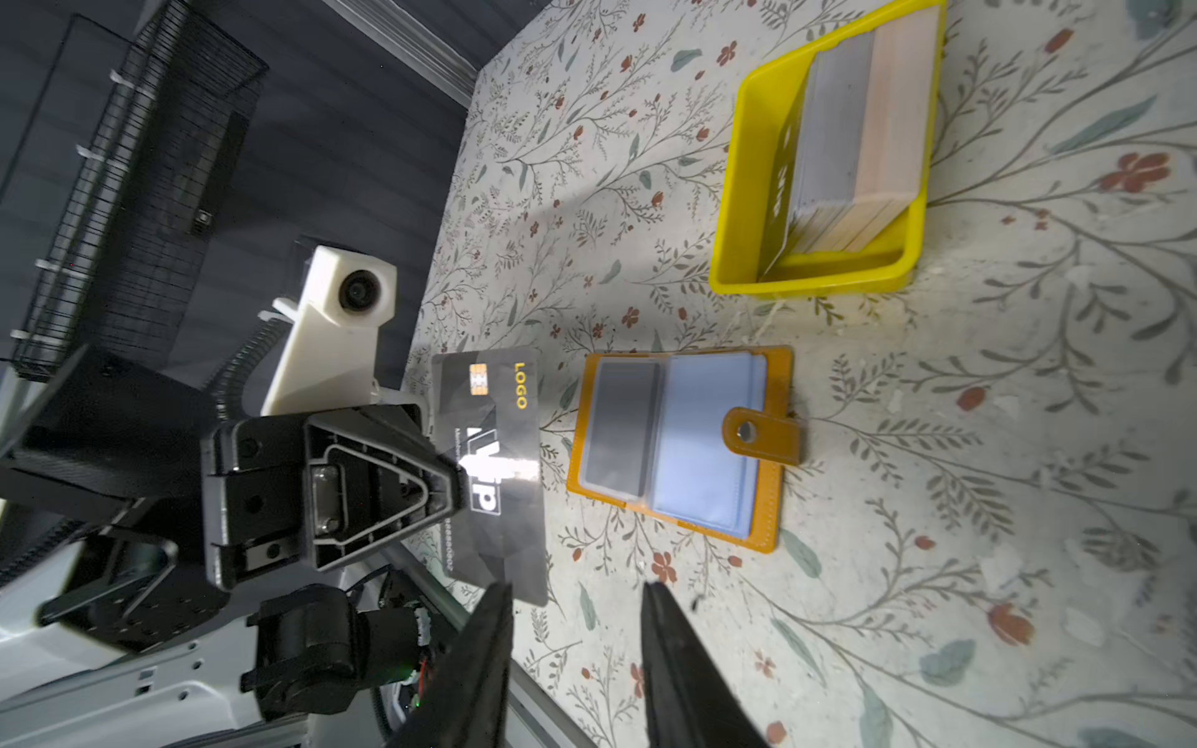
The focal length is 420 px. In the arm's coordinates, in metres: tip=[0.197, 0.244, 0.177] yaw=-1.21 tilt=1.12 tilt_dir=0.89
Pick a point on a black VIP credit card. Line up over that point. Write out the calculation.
Black VIP credit card: at (484, 383)
Where the gripper would land: (827, 582)
Error right in the picture ≈ -0.052 m
Error up in the picture ≈ 0.068 m
Picture right, in the arm's axes = (cos(yaw), sin(yaw)) = (cos(-1.21), sin(-1.21)) = (0.353, -0.936)
Picture up, in the arm's axes = (-sin(yaw), cos(yaw)) = (0.936, 0.353)
Move = error right × picture right + error up × picture up = -0.052 × (0.353, -0.936) + 0.068 × (0.936, 0.353) = (0.045, 0.073) m
New position = tip + move = (0.197, 0.244) + (0.045, 0.073) = (0.242, 0.317) m
Length of the move = √(0.045² + 0.073²) = 0.086 m
Lined up already (within 0.02 m)? 0.086 ≥ 0.02, so no
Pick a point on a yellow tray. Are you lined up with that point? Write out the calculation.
Yellow tray: at (737, 266)
Where the gripper would land: (827, 582)
Error right in the picture ≈ -0.002 m
Error up in the picture ≈ 0.156 m
Picture right, in the arm's axes = (cos(yaw), sin(yaw)) = (cos(-1.21), sin(-1.21)) = (0.353, -0.936)
Picture up, in the arm's axes = (-sin(yaw), cos(yaw)) = (0.936, 0.353)
Move = error right × picture right + error up × picture up = -0.002 × (0.353, -0.936) + 0.156 × (0.936, 0.353) = (0.145, 0.057) m
New position = tip + move = (0.197, 0.244) + (0.145, 0.057) = (0.342, 0.301) m
Length of the move = √(0.145² + 0.057²) = 0.156 m
Lined up (within 0.02 m)? 0.156 ≥ 0.02, so no
